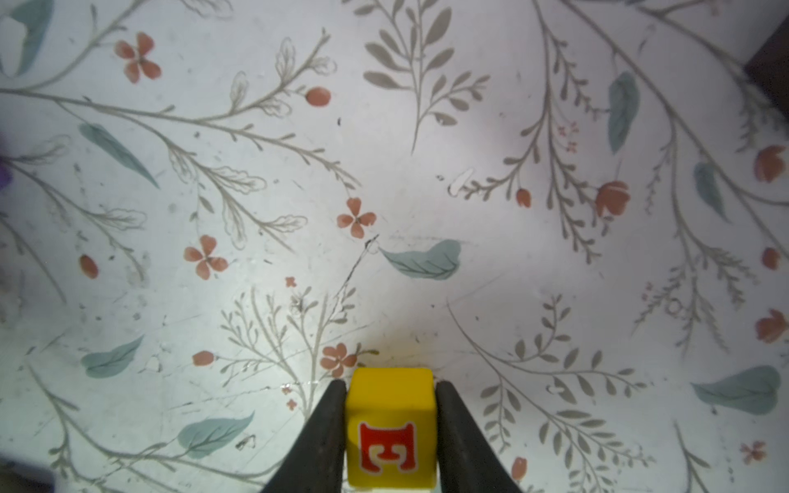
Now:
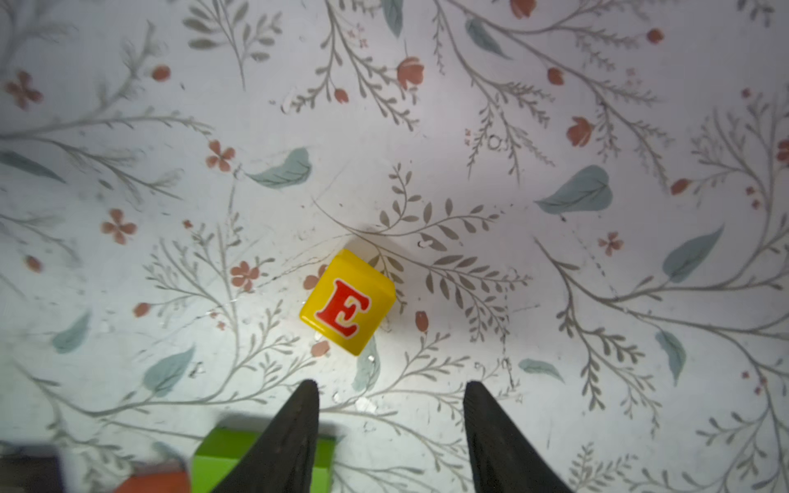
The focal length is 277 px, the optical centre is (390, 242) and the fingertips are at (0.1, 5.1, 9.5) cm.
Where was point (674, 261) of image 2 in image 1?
out of view
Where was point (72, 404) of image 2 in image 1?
[87, 434]
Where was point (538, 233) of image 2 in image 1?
[681, 418]
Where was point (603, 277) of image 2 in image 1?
[731, 484]
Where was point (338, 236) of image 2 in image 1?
[460, 351]
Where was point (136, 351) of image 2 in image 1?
[182, 401]
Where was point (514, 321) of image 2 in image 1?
out of view
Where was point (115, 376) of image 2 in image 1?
[148, 420]
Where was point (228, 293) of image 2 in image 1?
[312, 372]
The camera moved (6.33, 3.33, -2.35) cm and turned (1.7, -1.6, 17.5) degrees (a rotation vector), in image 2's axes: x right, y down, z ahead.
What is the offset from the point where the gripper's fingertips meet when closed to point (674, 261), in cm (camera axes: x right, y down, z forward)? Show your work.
In image 1: out of view, so can't triangulate
Depth by eye: about 12.9 cm
Right of the camera = (x - centre x) * depth / focal length = (674 - 390) * 12.9 / 277 = 13.2 cm
Down from the camera = (y - centre y) * depth / focal length = (261 - 242) * 12.9 / 277 = 0.9 cm
From the fingertips = (right, down, depth) - fingertips = (13.2, 0.9, 12.9) - (0.1, 5.1, 9.5) = (13.1, -4.2, 3.4) cm
Between the fingers? no
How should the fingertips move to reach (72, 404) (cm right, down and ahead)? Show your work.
In image 1: (87, 434)
Lens distortion: small
With the camera's turn undone = (87, 434) rotated by (-1.7, 1.6, -17.5) degrees = (168, 523)
Disparity in y = 523 - 404 = 119 px
Pixels from centre = 523 - 242 = 281 px
Depth = (focal length * move down - pixels from centre * move ahead) / disparity = (277 * 3.33 - 281 * (-2.35)) / 119 = (922.41 - (-660.35)) / 119 = 1582.76 / 119 = 13.3 cm
Right of the camera: about -15.4 cm
Down from the camera: about 7.3 cm
From the fingertips = (right, down, depth) - fingertips = (-15.4, 7.3, 13.3) - (0.1, 5.1, 9.5) = (-15.5, 2.2, 3.8) cm
Between the fingers? no
